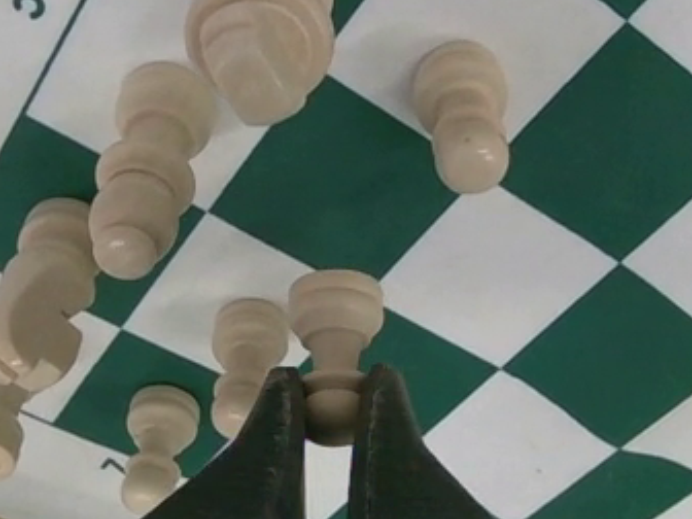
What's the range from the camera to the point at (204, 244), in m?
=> 0.18
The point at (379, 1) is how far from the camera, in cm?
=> 14
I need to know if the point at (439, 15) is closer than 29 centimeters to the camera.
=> yes
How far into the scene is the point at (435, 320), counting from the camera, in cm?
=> 19
